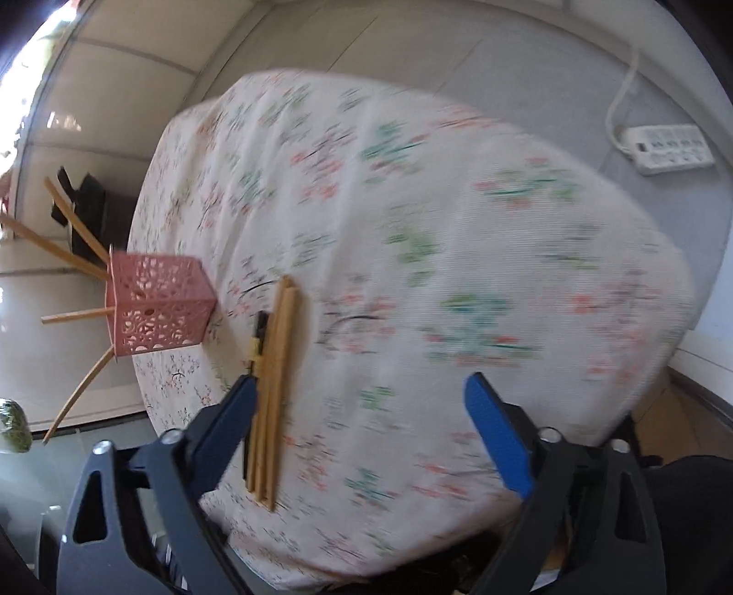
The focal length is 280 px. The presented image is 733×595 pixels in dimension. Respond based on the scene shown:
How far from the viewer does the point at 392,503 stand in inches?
6.13

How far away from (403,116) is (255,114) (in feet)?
0.525

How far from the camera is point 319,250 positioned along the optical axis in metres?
0.178

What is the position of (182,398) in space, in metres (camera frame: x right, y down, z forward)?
(-0.243, 0.129, 0.309)

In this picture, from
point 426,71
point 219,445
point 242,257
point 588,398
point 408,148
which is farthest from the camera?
point 426,71

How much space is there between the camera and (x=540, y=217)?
111 mm

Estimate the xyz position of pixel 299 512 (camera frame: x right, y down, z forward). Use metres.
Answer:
(-0.058, 0.197, 0.206)

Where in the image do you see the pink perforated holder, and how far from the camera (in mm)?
(158, 305), 190 mm

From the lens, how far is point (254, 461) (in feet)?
0.733

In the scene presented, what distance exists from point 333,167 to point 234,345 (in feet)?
0.552

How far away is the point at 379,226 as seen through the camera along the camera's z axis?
15.6 cm

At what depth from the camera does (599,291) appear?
0.321 feet

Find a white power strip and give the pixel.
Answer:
[664, 148]

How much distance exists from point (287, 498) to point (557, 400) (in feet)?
0.786

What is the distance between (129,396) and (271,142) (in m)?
0.616

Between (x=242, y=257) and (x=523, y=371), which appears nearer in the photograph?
(x=523, y=371)

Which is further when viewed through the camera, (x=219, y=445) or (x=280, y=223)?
(x=280, y=223)

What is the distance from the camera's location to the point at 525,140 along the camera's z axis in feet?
0.372

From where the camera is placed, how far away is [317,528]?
7.74 inches
